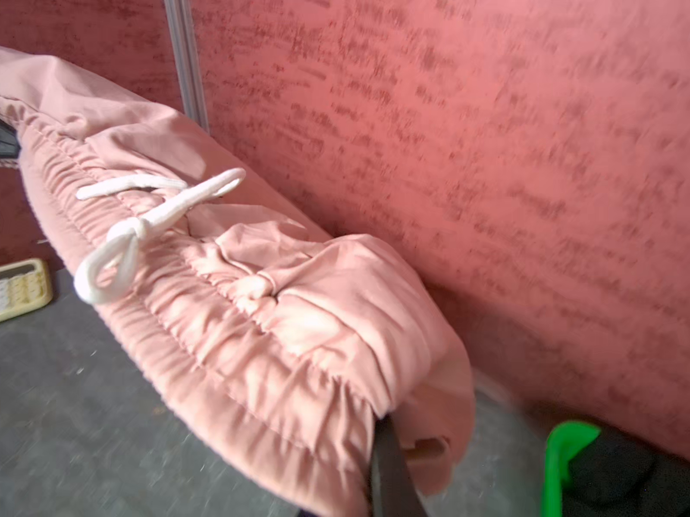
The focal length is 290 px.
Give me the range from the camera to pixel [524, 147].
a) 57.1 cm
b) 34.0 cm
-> b
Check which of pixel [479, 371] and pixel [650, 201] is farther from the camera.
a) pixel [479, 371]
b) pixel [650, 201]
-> a
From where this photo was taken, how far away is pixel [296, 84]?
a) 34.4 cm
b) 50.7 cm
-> b
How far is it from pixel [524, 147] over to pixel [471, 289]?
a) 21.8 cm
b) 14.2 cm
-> a
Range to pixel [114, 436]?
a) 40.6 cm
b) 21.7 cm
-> a
